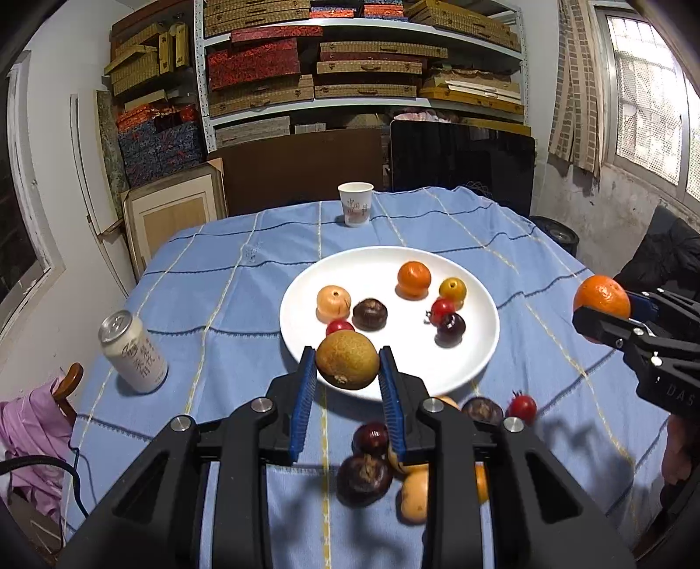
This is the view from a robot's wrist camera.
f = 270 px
Looking at this photo, is the drink can at pixel (132,352) or the brown-yellow round fruit at pixel (347,360) farther from where the picture was taken?
=> The drink can
Find the depth of the white plate at pixel (481,350). [inches]
=> 9.9 inches
What's the camera's distance to the point at (117,253)? [inches]
=> 43.2 inches
Tell me how far it is between the paper cup at pixel (355,204) and the white plate at pixel (481,350). [inches]
=> 14.9 inches
